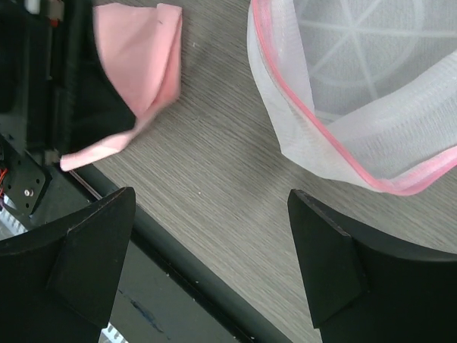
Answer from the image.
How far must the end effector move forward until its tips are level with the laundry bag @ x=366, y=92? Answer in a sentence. The axial distance from the jaws to the laundry bag @ x=366, y=92 is 0.107 m.
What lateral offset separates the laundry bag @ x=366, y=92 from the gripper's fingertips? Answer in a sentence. The left/right gap between the gripper fingers and the laundry bag @ x=366, y=92 measures 0.121 m to the right.
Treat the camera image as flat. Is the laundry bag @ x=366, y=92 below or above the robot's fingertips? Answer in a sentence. The laundry bag @ x=366, y=92 appears above the robot's fingertips in the camera image.
